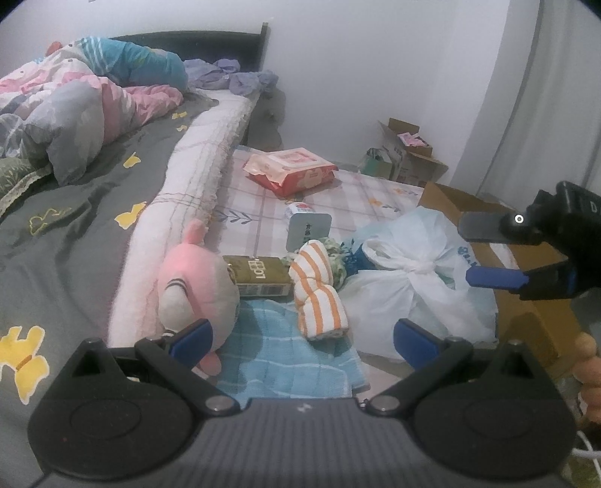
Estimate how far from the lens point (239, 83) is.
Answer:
roughly 129.6 cm
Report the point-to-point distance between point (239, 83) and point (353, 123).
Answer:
roughly 100.5 cm
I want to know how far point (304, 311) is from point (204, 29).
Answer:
roughly 212.2 cm
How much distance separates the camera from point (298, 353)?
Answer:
roughly 26.6 cm
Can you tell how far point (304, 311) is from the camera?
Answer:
roughly 28.4 cm
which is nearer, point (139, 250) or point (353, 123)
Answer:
point (139, 250)
